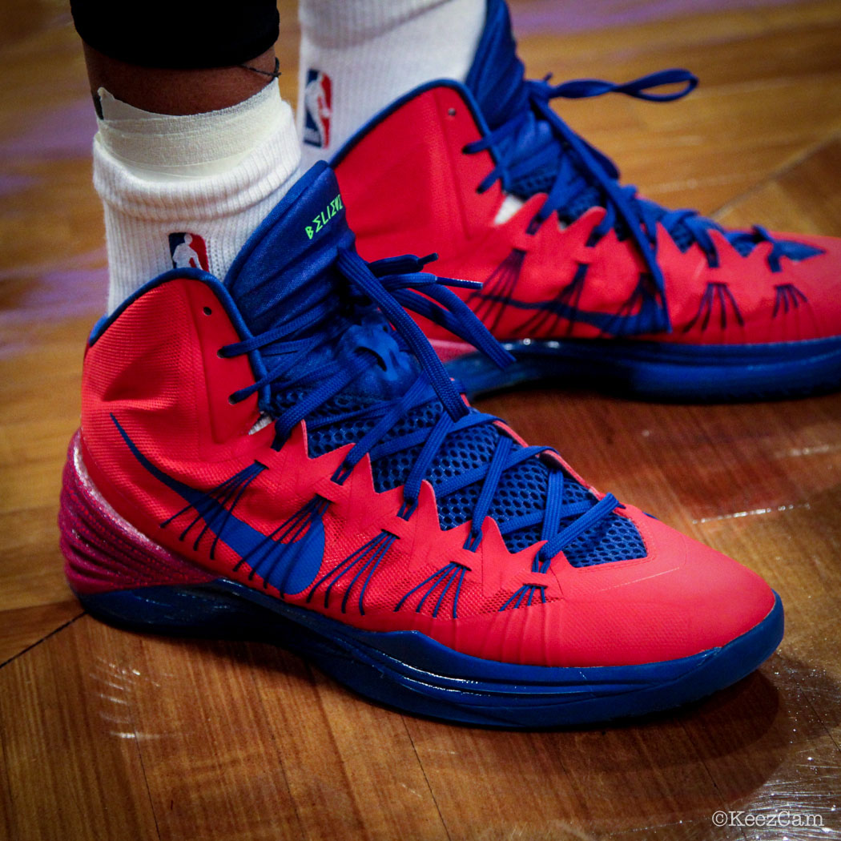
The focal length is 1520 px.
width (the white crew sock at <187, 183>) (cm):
8.8
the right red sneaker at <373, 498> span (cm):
30.8
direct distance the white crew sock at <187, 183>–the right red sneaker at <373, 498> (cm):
15.3
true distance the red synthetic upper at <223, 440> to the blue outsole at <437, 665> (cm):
13.2
